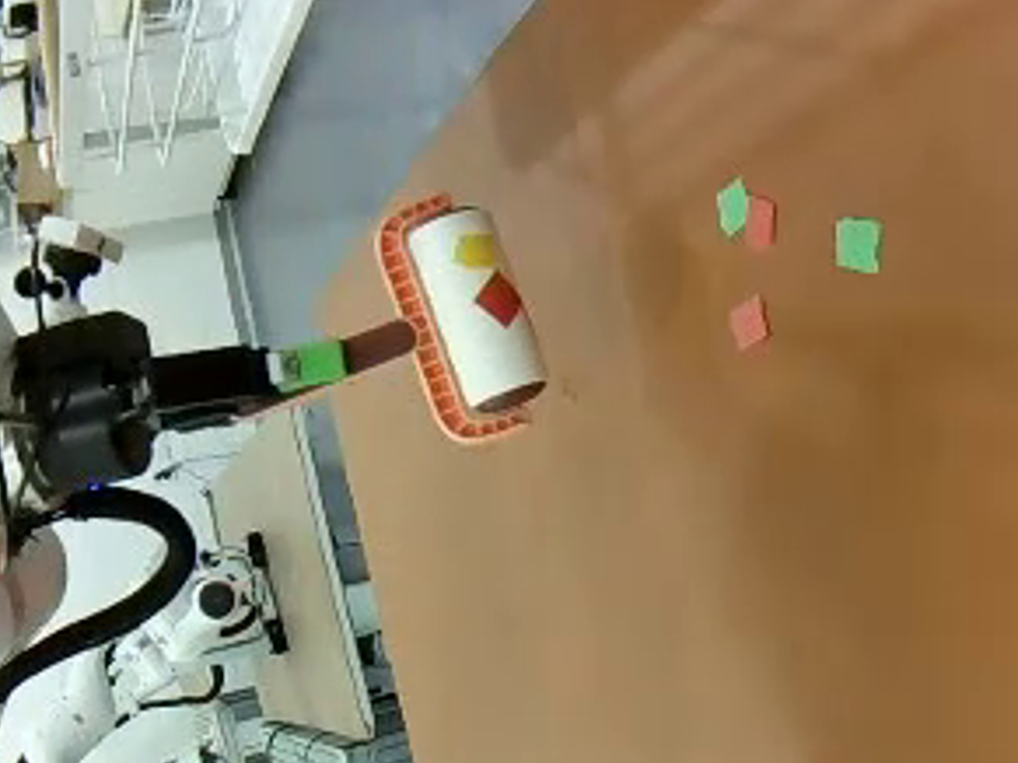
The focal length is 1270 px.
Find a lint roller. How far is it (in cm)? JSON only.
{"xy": [456, 320], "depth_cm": 65.2}
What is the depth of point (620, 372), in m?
0.693
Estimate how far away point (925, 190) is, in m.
0.450
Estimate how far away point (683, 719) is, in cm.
71.0
